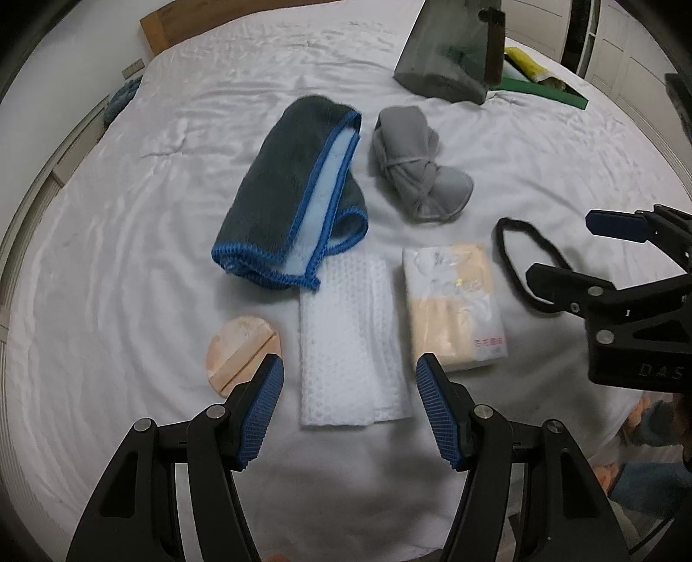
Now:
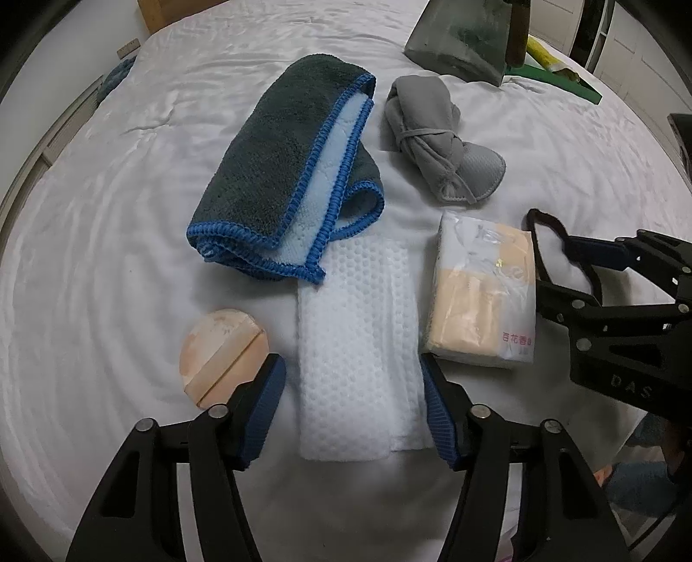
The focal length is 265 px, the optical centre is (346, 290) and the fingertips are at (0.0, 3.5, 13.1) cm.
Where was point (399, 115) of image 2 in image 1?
[382, 146]
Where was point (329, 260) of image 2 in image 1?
[324, 271]
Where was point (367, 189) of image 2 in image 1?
[353, 214]
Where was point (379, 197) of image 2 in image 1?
[363, 220]
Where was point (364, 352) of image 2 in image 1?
[352, 341]
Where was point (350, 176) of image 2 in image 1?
[339, 203]
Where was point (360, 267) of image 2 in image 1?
[348, 276]
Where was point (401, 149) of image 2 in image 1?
[384, 175]
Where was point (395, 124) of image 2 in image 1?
[379, 153]
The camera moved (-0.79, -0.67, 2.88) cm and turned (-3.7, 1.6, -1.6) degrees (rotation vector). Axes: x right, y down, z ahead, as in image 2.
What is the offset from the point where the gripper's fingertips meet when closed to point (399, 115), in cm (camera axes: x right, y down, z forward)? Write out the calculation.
In image 1: (382, 146)
Lens distortion: too large to triangulate
Estimated depth ≈ 13.6 cm
Right of the camera ≈ 3.3 cm
Down from the camera ≈ -10.8 cm
From the fingertips = (right, down, depth) − fingertips = (3.3, -10.8, 13.6) − (0.0, 3.5, 13.1) = (3.3, -14.3, 0.5) cm
Would closing now pinch that exact spot? no
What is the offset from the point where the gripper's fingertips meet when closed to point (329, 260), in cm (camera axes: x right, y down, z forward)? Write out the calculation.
In image 1: (324, 271)
Lens distortion: too large to triangulate
Estimated depth ≈ 11.6 cm
Right of the camera = (x − centre x) × depth / focal length = (329 − 346) × 11.6 / 265 = -0.7 cm
Down from the camera = (y − centre y) × depth / focal length = (260 − 290) × 11.6 / 265 = -1.3 cm
From the fingertips = (right, down, depth) − fingertips = (-0.7, -1.3, 11.6) − (0.0, 3.5, 13.1) = (-0.7, -4.8, -1.5) cm
Would closing now pinch that exact spot? no
